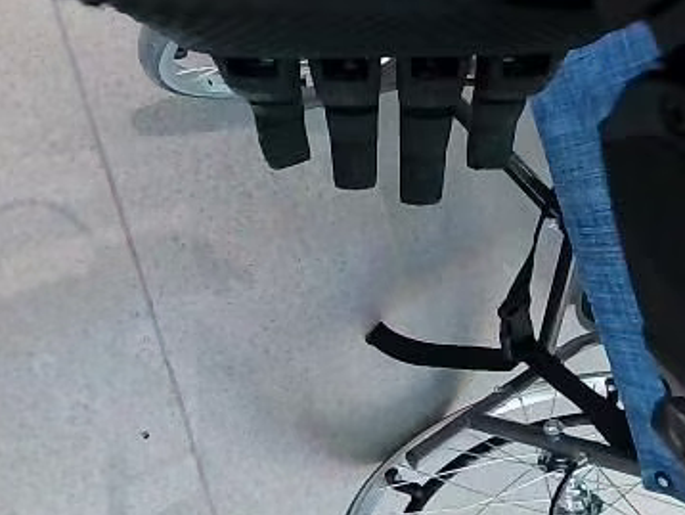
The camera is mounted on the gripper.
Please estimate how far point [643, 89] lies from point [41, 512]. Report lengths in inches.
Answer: 28.4 inches
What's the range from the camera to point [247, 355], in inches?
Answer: About 27.7 inches.
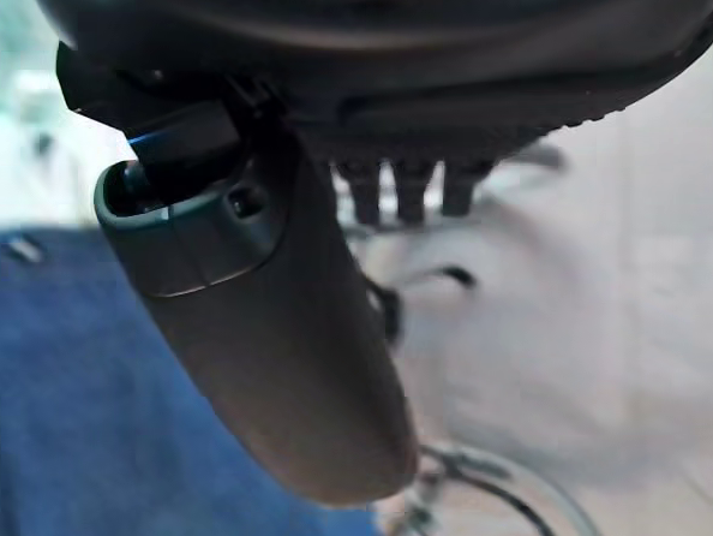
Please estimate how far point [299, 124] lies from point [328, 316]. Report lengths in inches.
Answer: 1.5 inches
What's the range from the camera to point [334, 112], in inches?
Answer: About 2.6 inches.
